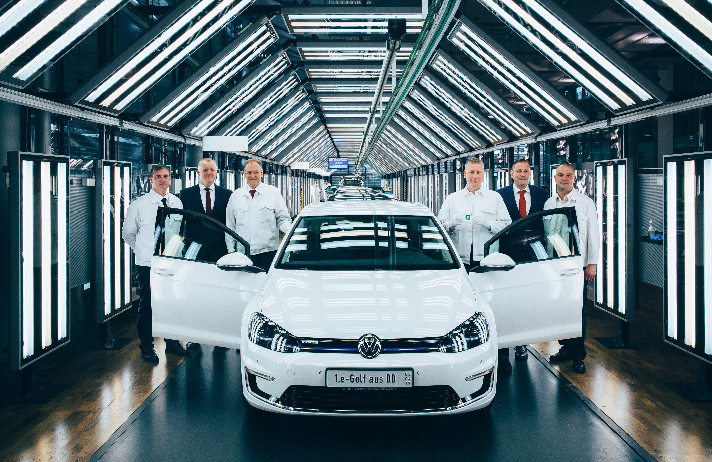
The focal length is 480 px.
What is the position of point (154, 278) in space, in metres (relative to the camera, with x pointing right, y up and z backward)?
(-1.45, -0.34, -3.46)

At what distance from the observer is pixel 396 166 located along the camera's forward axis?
29.9 metres

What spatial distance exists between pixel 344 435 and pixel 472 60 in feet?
32.5

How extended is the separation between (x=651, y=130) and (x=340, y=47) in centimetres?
487

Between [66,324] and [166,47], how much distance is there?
3.00 metres

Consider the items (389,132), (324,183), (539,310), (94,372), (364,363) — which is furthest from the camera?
(324,183)

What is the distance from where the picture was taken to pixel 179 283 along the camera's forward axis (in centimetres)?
336

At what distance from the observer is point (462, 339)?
8.21 feet

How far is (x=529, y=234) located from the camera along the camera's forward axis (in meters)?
3.72

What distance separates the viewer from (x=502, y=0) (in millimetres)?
4934

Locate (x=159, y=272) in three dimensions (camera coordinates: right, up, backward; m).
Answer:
(-1.42, -0.30, -3.46)

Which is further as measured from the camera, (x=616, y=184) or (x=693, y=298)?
(x=616, y=184)

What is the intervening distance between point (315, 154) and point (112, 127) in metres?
24.2

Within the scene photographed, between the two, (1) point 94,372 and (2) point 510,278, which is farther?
(1) point 94,372

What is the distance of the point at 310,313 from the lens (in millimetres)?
2549

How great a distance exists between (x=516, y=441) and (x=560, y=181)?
2275mm

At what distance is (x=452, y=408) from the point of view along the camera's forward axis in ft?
8.07

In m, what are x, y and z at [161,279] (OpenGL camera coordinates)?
(-1.39, -0.35, -3.42)

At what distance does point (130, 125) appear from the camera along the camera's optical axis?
18.9 ft

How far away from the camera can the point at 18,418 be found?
3113mm

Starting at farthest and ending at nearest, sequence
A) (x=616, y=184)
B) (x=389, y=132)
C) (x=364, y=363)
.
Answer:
(x=389, y=132), (x=616, y=184), (x=364, y=363)

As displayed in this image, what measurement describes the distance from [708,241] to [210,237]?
3.69 m
